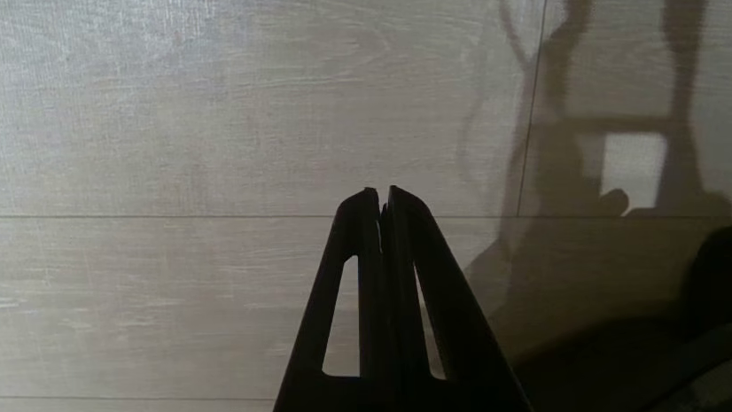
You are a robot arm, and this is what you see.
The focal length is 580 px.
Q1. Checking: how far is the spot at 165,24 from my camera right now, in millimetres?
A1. 431 millimetres

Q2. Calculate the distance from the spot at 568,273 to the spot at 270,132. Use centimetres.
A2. 28.7 centimetres

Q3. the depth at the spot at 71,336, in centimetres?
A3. 52.9 centimetres

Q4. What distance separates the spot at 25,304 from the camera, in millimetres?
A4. 516 millimetres

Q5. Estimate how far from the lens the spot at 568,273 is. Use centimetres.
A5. 52.1 centimetres

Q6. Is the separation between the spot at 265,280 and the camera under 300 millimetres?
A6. no

